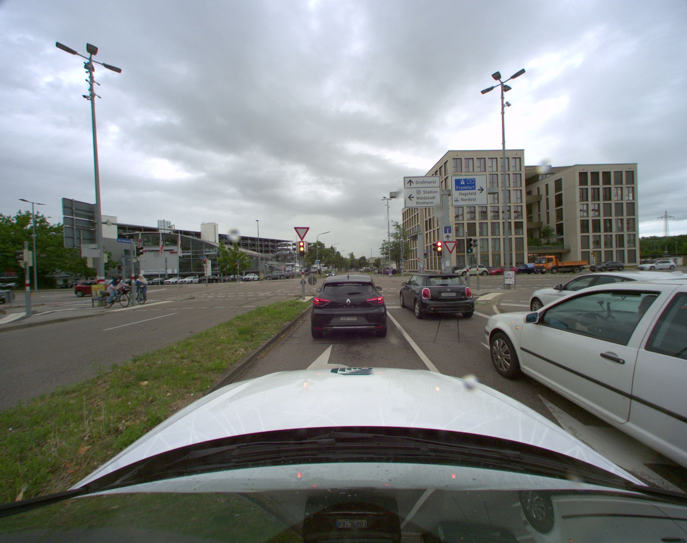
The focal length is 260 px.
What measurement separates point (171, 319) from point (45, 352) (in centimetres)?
357

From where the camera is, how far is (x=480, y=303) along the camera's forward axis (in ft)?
35.4

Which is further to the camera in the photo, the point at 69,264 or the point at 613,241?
the point at 613,241

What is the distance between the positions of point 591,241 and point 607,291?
249 feet

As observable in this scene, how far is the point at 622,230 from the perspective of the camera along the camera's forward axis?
58318mm

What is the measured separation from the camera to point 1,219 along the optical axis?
40.4 metres

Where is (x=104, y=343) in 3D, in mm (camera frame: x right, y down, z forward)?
(-5607, 1669, 5915)

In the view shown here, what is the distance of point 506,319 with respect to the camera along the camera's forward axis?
3609 mm

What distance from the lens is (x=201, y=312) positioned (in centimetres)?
1044

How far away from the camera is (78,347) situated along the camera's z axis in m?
5.62

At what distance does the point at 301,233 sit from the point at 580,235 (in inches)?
2736

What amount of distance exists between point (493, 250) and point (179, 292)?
57859 millimetres

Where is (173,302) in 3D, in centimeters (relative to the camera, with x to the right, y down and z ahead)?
(-1011, 186, 1487)

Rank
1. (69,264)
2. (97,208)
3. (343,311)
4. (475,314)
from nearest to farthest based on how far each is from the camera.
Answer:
(343,311)
(475,314)
(97,208)
(69,264)

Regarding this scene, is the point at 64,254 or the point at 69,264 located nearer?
the point at 69,264

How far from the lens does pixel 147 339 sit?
6164 millimetres

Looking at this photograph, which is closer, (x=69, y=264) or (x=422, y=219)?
(x=69, y=264)

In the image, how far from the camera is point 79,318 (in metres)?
10.0

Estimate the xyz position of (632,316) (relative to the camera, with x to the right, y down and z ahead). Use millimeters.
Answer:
(2262, 368, 2045)

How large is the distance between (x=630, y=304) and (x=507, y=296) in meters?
12.7

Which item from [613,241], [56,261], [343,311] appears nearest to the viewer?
[343,311]

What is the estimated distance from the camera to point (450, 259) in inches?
2308

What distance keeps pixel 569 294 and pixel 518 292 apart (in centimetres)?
1494
